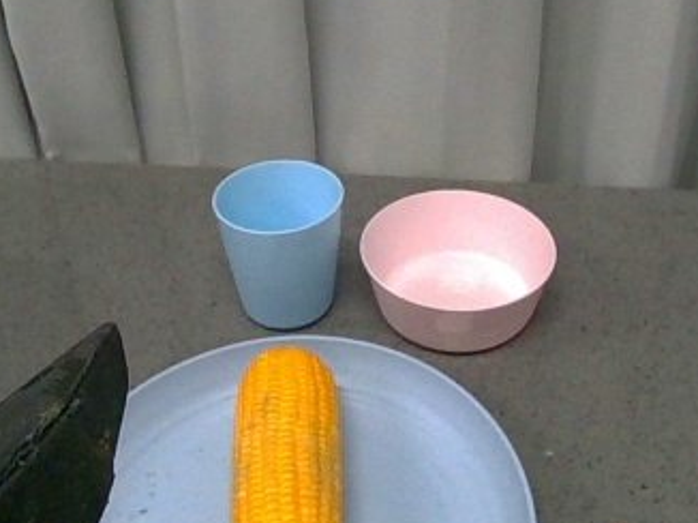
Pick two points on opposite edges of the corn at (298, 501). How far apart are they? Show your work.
Real size ≈ 4.8 cm
Edge pixels: (232, 501), (341, 501)
Size in pixels = 341 - 232 = 109 px
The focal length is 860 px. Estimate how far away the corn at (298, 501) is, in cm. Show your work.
Depth = focal length × real size / size in pixels = 860 × 4.8 / 109 = 37.9 cm
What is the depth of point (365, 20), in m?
0.622
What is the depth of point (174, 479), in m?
0.425
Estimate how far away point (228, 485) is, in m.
0.422
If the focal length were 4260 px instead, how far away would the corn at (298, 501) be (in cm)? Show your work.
Depth = focal length × real size / size in pixels = 4260 × 4.8 / 109 = 187.6 cm
